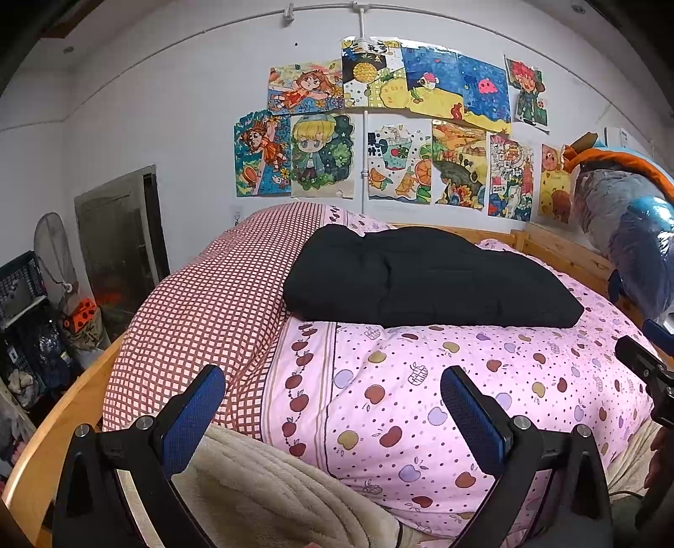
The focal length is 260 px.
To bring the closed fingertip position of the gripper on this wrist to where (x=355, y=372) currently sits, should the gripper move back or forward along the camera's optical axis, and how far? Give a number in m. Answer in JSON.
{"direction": "forward", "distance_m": 0.123}

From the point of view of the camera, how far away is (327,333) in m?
0.313

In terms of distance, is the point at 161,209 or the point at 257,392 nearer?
the point at 257,392

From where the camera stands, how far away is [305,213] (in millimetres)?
633

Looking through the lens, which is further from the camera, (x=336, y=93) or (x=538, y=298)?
(x=336, y=93)

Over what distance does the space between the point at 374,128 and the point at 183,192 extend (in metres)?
0.913

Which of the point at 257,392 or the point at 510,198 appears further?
the point at 510,198

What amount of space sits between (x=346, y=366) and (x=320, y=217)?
0.468 metres

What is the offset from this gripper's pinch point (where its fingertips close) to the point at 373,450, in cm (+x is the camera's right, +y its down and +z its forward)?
(3.7, 10.6, 6.8)

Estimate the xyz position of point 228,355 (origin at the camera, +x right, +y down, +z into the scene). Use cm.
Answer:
(-12.3, 7.4, 28.5)

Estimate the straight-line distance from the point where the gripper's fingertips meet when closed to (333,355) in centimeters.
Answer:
14.9

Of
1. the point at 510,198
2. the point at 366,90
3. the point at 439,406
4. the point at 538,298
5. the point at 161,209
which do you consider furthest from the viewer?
the point at 161,209

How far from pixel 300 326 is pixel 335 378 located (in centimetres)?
11.0

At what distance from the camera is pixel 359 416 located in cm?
21.9

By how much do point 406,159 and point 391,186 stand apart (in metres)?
0.132

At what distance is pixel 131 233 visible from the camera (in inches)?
42.15

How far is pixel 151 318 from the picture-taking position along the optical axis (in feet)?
0.949

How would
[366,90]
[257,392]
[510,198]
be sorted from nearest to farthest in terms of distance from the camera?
[257,392]
[366,90]
[510,198]

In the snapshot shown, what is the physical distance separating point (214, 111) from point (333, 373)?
1200 mm

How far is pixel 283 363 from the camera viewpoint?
0.905 ft

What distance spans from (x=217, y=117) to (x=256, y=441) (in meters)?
1.217

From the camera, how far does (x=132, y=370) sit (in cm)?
22.7

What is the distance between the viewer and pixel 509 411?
0.186 metres

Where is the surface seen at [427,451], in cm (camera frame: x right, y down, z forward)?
(8.3, 13.9, 18.6)

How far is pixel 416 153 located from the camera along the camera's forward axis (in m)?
0.902

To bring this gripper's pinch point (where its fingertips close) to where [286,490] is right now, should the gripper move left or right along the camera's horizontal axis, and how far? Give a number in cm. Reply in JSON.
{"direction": "left", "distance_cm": 3.5}

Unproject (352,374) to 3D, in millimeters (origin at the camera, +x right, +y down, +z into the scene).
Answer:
(20, 82, 252)
